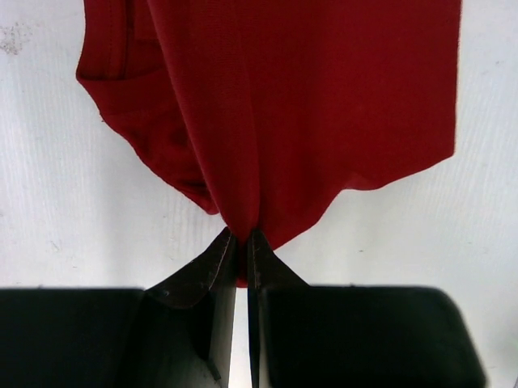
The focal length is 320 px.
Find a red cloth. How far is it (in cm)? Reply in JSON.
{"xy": [265, 107], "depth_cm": 20.3}
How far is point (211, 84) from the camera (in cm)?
14.3
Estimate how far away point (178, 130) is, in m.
0.200
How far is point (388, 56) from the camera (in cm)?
20.4
